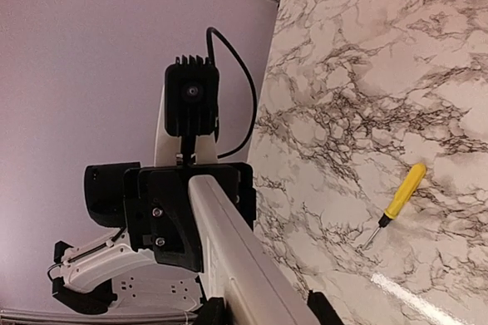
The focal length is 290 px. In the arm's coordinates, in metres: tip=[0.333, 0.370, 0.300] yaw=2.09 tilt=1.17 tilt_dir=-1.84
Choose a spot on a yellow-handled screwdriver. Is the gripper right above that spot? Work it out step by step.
Yellow-handled screwdriver: pixel (418, 170)
Going straight down, the gripper lands at: (485, 241)
Offset right in the image: about -0.075 m
Offset up in the image: about 0.095 m
Image right, in the arm's axes = (cos(yaw), sin(yaw)) = (cos(2.09), sin(2.09)) = (-0.496, 0.868)
Image up, in the arm's axes = (-sin(yaw), cos(yaw)) = (-0.868, -0.496)
Move = offset right * image right + offset up * image up = -0.075 * (-0.496, 0.868) + 0.095 * (-0.868, -0.496) = (-0.045, -0.112) m
Goal = tip + move = (0.333, 0.370) + (-0.045, -0.112) = (0.288, 0.258) m
Distance to move = sqrt((-0.045)^2 + (-0.112)^2) = 0.121 m
Lined up (within 0.02 m)? 0.121 >= 0.02, so no
